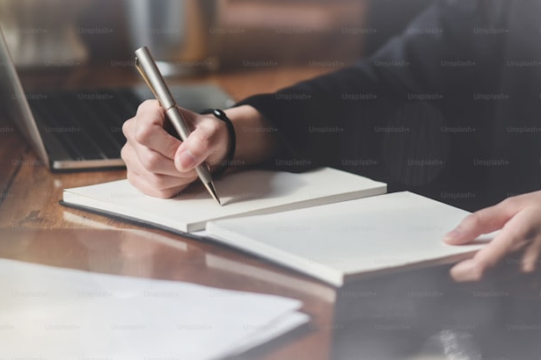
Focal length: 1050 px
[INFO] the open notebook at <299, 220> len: 329 mm.
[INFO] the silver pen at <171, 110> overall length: 140 mm.
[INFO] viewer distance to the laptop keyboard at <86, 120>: 983 mm.
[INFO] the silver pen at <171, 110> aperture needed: 9 mm.
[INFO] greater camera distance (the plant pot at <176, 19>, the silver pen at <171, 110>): The plant pot.
